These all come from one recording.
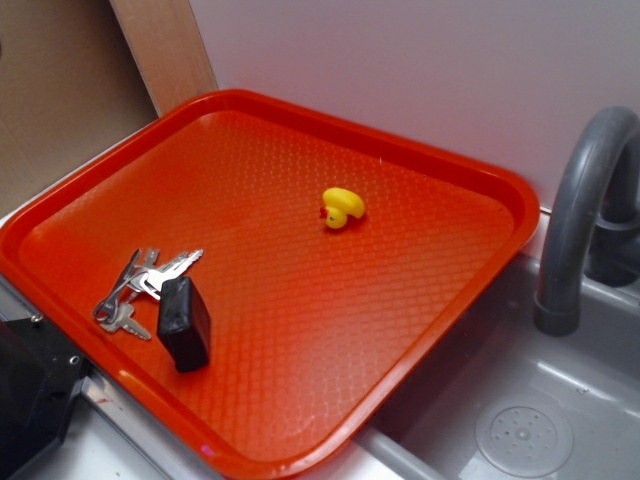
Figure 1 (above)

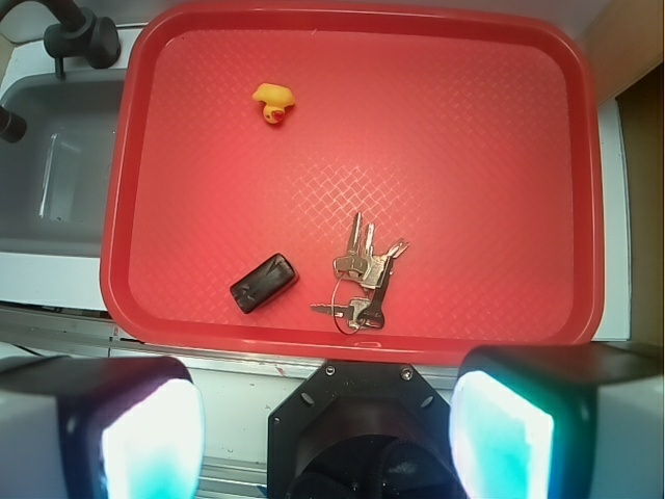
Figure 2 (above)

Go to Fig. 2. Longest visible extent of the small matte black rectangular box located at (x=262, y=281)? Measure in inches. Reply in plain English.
It comes to about 1.8 in.
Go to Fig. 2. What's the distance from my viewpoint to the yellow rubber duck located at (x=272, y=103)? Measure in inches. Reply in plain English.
Approximately 10.9 in.
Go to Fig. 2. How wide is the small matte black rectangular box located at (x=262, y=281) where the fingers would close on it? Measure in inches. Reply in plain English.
Probably around 0.9 in.
